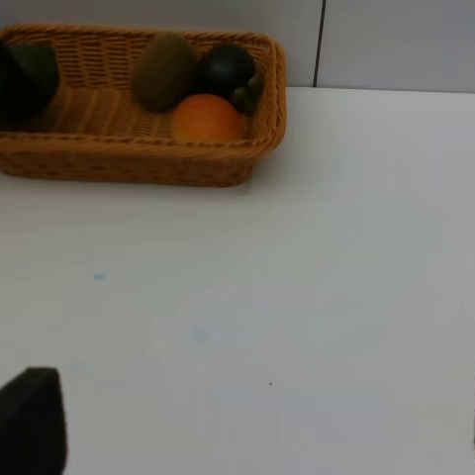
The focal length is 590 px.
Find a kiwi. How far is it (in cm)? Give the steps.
Pixel: (163, 71)
Edge pixels: (148, 110), (178, 34)
Apparent size = √((178 − 148)² + (110 − 34)²) = 82 px
Actual size ≈ 9.0 cm
Depth = focal length × actual size / apparent size = 590 × 9.0 / 82 = 64.8 cm
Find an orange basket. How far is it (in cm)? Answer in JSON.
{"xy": [117, 145], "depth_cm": 54.7}
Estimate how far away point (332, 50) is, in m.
0.711
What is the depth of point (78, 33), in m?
0.697
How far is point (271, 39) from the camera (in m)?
0.683
